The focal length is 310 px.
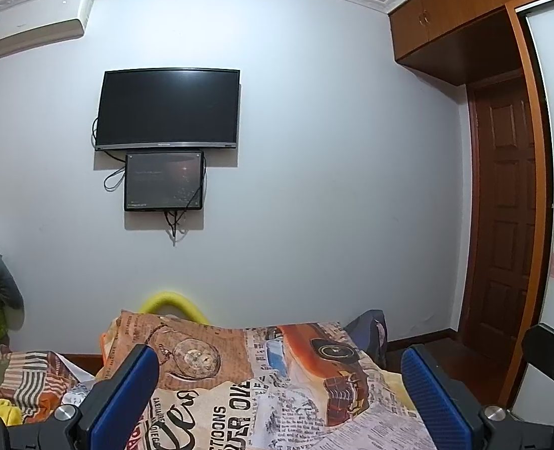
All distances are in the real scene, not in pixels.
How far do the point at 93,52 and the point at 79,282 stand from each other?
127.6 cm

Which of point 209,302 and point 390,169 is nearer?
point 209,302

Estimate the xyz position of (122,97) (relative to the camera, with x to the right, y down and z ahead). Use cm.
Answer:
(-77.0, -66.4, 132.6)

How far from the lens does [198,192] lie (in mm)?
1463

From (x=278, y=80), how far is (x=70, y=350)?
1916 mm

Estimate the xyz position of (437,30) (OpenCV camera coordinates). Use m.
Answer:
(0.918, -1.177, 1.370)

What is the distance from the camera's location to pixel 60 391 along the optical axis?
698mm

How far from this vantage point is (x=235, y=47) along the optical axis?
5.053 feet

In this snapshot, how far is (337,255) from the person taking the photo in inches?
69.46

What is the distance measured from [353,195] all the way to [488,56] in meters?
1.318

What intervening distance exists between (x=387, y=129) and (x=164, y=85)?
4.383 ft

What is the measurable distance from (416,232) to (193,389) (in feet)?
5.789

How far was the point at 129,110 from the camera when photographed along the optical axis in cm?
134.3

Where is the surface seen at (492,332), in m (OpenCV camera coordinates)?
(1.498, 0.700, 1.662)

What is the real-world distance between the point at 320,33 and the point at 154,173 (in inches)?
51.59

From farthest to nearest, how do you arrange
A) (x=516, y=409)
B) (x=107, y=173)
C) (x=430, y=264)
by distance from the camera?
(x=430, y=264) > (x=107, y=173) > (x=516, y=409)

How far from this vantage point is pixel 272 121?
1621 mm

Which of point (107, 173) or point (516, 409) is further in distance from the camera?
point (107, 173)

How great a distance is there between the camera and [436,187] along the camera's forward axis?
195.9 centimetres

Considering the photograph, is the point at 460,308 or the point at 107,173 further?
the point at 460,308

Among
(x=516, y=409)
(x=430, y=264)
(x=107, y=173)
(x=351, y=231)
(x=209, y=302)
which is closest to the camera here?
(x=516, y=409)

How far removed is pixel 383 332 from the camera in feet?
5.149

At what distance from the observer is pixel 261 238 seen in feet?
5.371
